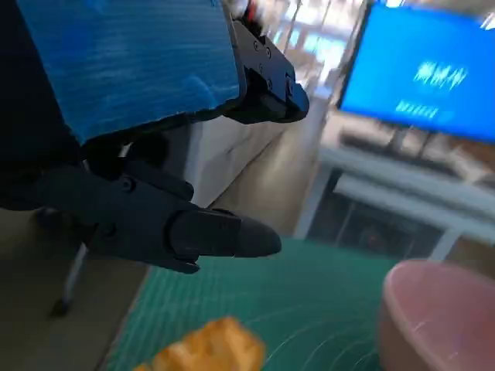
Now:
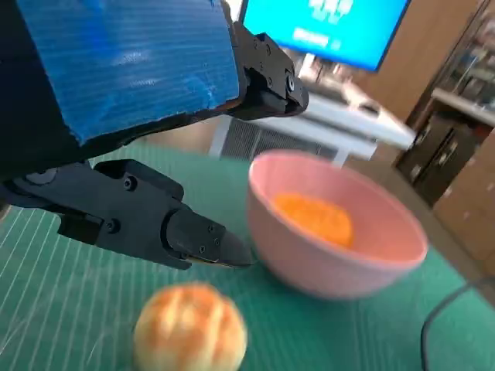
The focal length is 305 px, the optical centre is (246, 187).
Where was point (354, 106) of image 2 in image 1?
[469, 180]
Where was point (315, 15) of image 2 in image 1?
[422, 88]
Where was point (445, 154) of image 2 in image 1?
out of view
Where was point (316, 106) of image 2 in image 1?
[422, 180]
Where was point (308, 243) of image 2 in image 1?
out of view
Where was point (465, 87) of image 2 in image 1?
out of view
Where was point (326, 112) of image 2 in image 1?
[435, 187]
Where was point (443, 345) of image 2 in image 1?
out of view
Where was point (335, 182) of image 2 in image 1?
[479, 299]
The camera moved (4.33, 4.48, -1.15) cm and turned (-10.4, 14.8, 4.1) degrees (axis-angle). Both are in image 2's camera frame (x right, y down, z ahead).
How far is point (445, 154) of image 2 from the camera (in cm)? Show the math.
In image 1: out of view, so can't triangulate
Estimated depth ≈ 262.2 cm
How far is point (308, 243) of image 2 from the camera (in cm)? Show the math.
In image 1: out of view, so can't triangulate
Estimated depth ≈ 23.7 cm
